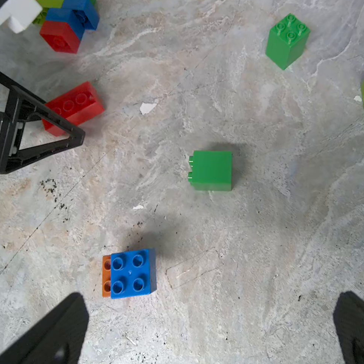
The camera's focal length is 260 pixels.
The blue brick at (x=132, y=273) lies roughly 5.0 inches from the fingertips.
